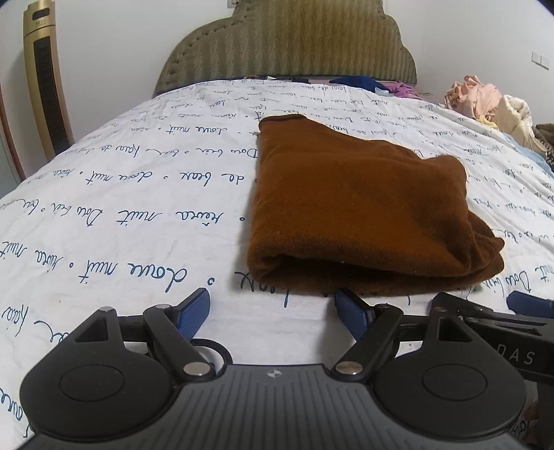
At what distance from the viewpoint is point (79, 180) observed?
0.800 feet

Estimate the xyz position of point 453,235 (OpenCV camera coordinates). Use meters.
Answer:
(0.121, 0.003, 0.146)

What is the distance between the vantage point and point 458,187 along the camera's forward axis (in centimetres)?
17.4

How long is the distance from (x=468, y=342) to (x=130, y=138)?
0.42m

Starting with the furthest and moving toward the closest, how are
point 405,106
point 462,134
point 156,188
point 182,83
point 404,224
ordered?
point 182,83
point 405,106
point 462,134
point 156,188
point 404,224

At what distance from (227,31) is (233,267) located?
3.927ft

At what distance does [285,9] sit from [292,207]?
4.443 feet

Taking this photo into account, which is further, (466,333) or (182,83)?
(182,83)

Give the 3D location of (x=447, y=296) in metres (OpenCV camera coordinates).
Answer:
(0.112, 0.042, 0.137)

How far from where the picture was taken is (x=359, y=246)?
14.1cm

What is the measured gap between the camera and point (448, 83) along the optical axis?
1.57 m

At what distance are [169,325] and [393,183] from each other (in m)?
0.18

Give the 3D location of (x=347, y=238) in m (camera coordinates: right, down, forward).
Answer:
(0.041, 0.004, 0.142)

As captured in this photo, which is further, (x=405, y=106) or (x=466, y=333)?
(x=405, y=106)

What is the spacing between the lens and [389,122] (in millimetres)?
458

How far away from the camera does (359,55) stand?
1346 millimetres

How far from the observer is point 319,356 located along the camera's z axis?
126mm

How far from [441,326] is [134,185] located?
0.924 feet

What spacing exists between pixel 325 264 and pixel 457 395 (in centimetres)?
11.7

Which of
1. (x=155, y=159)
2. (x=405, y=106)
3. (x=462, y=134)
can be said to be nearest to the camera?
(x=155, y=159)

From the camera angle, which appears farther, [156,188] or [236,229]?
[156,188]

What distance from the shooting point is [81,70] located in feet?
2.25

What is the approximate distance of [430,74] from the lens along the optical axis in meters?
1.67
